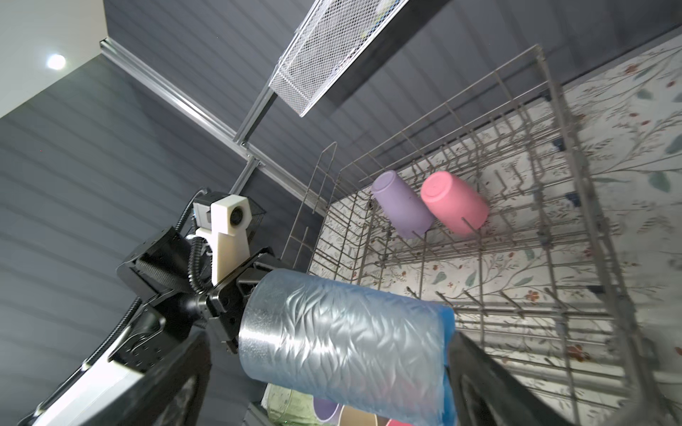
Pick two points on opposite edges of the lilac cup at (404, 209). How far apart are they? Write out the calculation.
Actual size ≈ 15.0 cm
Edges: (378, 176), (424, 234)
Size in pixels = sqrt((424 - 378)^2 + (234 - 176)^2) = 74 px
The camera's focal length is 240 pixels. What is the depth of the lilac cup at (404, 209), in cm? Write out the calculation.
Distance from the camera = focal length * actual size / size in pixels = 240 * 15.0 / 74 = 48.6 cm
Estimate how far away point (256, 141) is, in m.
0.951
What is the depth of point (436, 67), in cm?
55.1
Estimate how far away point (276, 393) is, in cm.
69.3
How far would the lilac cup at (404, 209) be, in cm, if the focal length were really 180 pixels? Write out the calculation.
Distance from the camera = focal length * actual size / size in pixels = 180 * 15.0 / 74 = 36.5 cm
